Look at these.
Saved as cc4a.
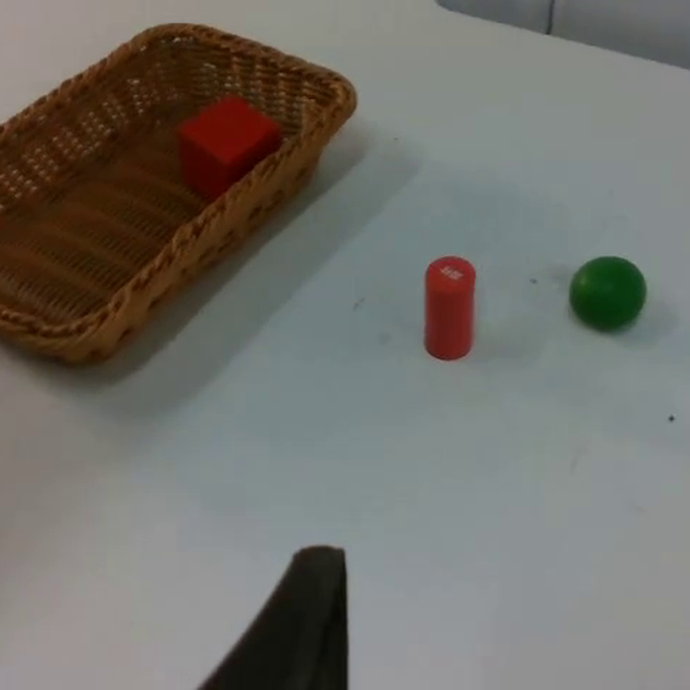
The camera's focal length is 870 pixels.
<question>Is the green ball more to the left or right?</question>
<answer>right</answer>
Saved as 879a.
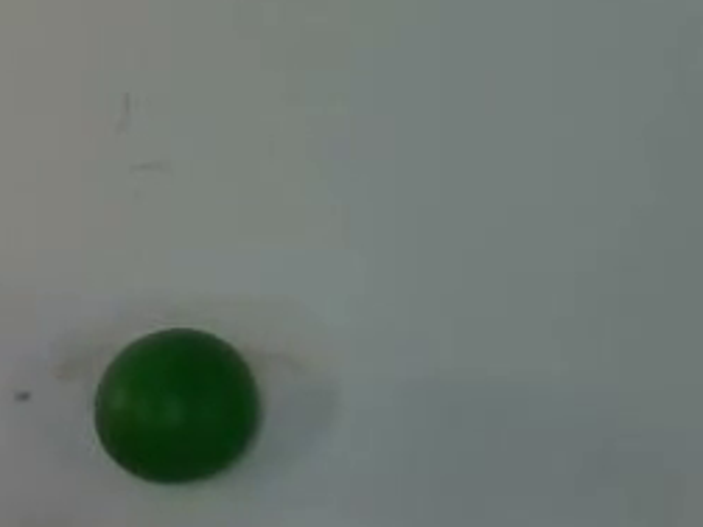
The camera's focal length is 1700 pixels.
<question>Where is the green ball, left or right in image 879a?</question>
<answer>left</answer>
